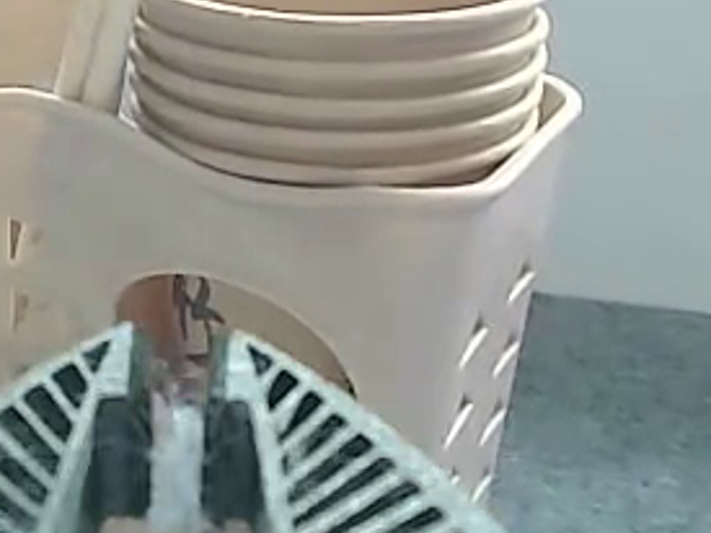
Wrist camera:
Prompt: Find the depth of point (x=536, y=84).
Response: 0.196m

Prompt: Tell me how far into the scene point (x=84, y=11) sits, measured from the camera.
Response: 0.188m

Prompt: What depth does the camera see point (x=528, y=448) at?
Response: 0.404m

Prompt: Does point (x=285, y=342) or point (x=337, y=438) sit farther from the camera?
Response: point (x=285, y=342)

